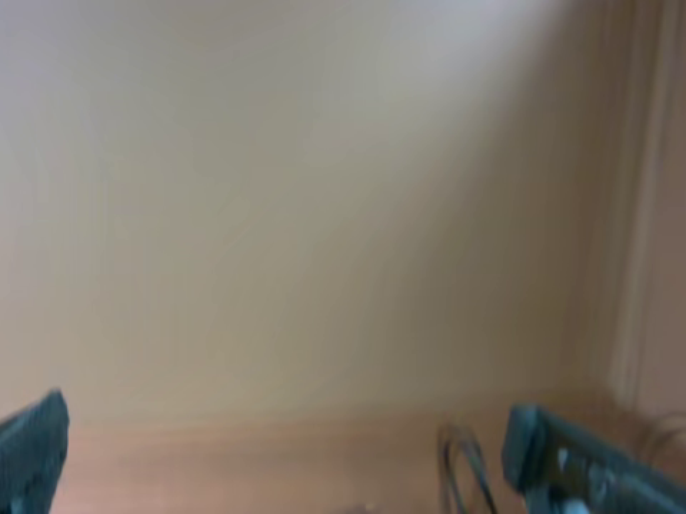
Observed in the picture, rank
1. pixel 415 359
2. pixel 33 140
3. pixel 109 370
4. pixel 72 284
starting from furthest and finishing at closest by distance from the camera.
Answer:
pixel 415 359, pixel 109 370, pixel 72 284, pixel 33 140

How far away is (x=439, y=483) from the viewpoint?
57.2 centimetres

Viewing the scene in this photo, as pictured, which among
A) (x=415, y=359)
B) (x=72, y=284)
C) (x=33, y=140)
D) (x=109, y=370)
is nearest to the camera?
(x=33, y=140)

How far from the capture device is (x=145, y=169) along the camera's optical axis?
0.591 meters

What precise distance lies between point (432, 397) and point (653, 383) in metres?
0.306

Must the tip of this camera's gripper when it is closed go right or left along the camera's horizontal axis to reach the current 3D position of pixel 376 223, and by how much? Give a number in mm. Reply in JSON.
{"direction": "right", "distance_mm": 57}

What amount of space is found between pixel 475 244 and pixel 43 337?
64.4cm

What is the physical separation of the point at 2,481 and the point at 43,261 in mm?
640

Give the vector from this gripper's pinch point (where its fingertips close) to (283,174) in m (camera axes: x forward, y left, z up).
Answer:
(0.534, 0.071, 0.147)

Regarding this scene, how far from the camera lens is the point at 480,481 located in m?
0.569

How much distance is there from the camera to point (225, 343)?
67.4 centimetres

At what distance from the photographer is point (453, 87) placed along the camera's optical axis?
0.641 meters

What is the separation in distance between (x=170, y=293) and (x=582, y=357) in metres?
0.655

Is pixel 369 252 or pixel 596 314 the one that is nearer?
pixel 369 252

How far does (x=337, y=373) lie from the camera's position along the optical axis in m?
0.721

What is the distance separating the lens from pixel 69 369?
64.2 cm

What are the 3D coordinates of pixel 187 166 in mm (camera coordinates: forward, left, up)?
(601, 208, 122)

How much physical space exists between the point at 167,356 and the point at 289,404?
20.2cm

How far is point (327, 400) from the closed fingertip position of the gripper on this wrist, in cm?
66.4

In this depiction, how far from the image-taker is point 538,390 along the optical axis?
790mm

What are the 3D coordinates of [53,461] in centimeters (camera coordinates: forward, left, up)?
(8.4, 5.6, -4.0)

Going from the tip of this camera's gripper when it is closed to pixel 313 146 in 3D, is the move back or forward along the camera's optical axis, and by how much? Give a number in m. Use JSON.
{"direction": "forward", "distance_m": 0.532}

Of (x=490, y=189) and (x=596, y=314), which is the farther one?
(x=596, y=314)

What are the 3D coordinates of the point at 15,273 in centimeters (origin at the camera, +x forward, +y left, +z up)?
(59.5, 45.5, -2.3)

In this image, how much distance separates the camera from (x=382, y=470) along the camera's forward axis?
1.943ft

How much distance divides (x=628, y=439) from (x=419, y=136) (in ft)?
1.632

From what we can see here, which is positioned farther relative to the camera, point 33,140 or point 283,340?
point 283,340
